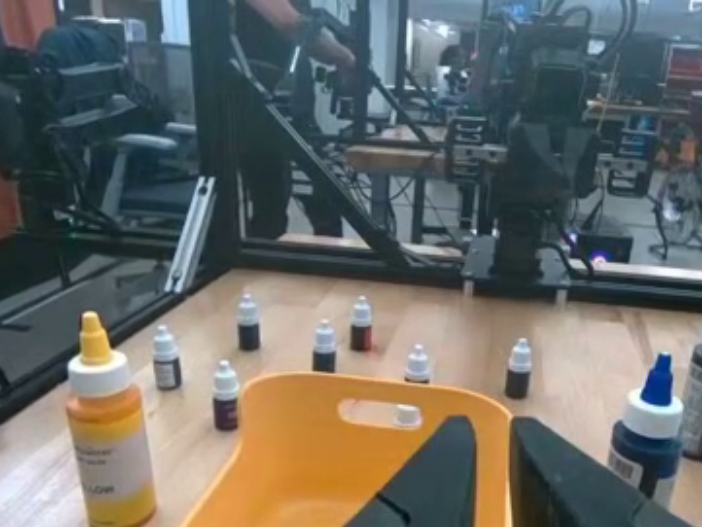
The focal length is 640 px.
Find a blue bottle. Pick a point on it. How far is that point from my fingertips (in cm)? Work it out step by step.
Where the fingertips would meet: at (494, 455), depth: about 10.9 cm
Blue bottle: at (644, 450), depth: about 30.9 cm
Forward = object depth - fingertip depth = 30.9 - 10.9 = 20.0 cm
Right of the fingertips: about 9.3 cm
Down from the fingertips: about 3.2 cm
Distance = sqrt(forward^2 + right^2 + down^2) = sqrt(20.0^2 + 9.3^2 + 3.2^2) = 22.3 cm
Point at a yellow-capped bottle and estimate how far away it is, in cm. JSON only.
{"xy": [105, 401], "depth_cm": 31.1}
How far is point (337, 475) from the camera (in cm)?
35.4
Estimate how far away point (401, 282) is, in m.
0.77
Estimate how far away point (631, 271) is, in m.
0.81
